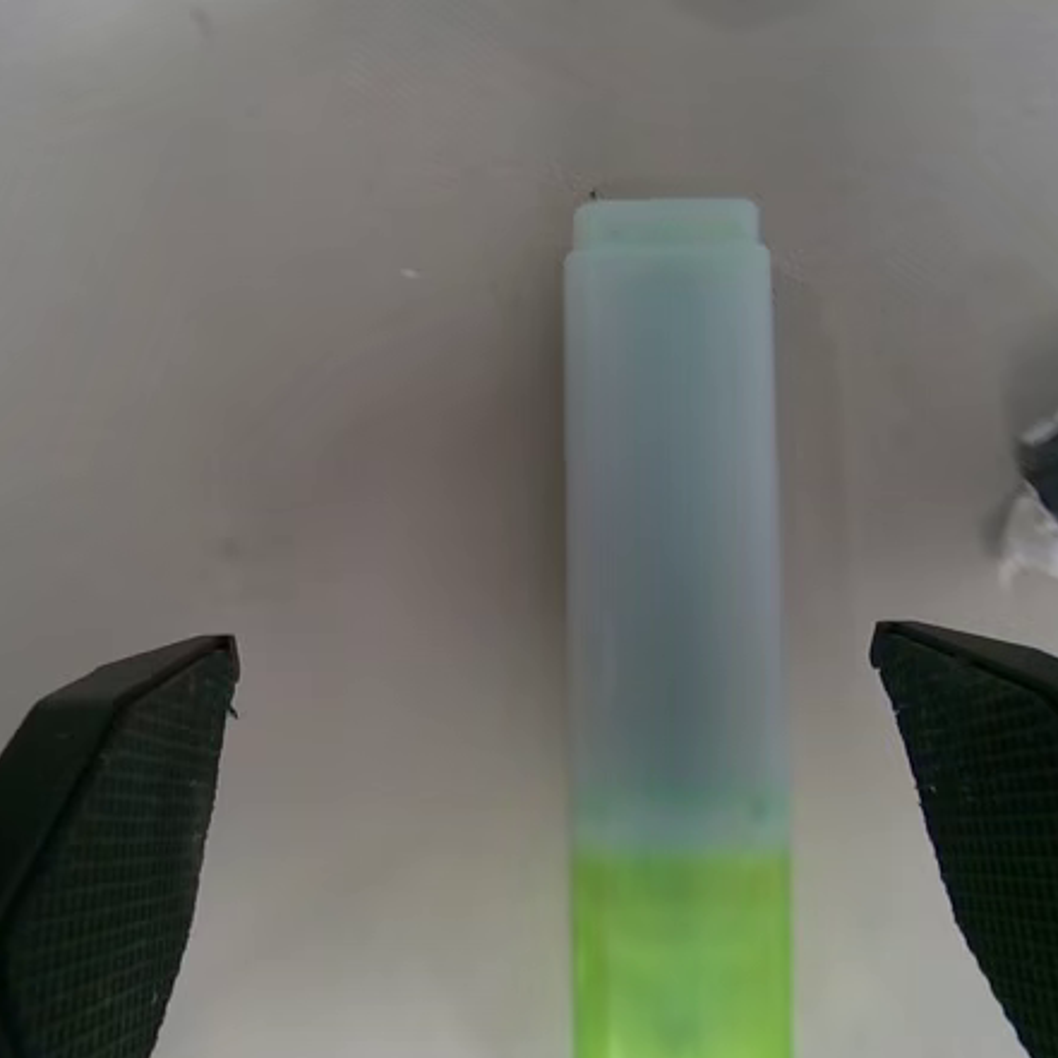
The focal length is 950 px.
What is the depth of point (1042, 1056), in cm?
7.1
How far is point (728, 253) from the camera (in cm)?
10.6
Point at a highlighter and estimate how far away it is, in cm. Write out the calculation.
Position in the image: (675, 672)
Endpoints: (570, 677), (781, 674)
Size in the image = √((781 − 570)² + (677 − 674)²) = 211 px
Physical size ≈ 2.4 cm
Distance from the camera = focal length × physical size ÷ size in the image = 950 × 2.4 ÷ 211 = 10.8 cm
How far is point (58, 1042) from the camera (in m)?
0.060
